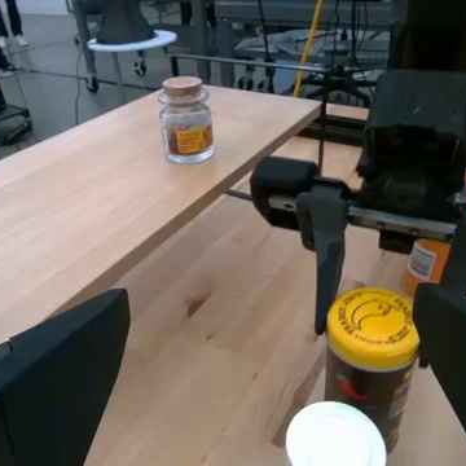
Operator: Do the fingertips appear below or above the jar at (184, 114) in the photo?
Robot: The fingertips appear below the jar at (184, 114) in the photo.
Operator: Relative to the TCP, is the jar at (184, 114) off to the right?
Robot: no
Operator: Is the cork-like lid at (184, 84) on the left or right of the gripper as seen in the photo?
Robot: My answer: left.
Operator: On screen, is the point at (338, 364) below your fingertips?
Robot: Yes.
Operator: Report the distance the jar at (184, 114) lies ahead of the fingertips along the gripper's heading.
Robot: Looks like 23.5cm.
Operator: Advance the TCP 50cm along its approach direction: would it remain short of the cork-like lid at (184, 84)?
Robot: no
